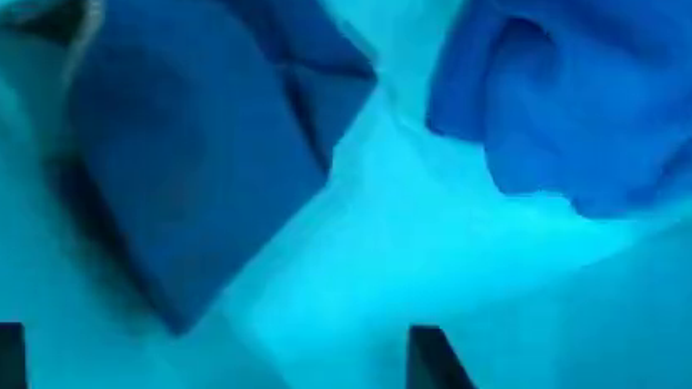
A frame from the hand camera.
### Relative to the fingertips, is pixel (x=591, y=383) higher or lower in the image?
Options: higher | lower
lower

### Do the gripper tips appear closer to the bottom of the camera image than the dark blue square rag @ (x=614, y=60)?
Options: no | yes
yes

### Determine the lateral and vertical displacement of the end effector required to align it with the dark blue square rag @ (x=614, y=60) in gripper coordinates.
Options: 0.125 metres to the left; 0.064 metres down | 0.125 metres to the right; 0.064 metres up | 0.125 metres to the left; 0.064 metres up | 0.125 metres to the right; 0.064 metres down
0.125 metres to the right; 0.064 metres up

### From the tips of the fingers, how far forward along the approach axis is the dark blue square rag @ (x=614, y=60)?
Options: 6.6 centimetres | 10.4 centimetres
6.6 centimetres

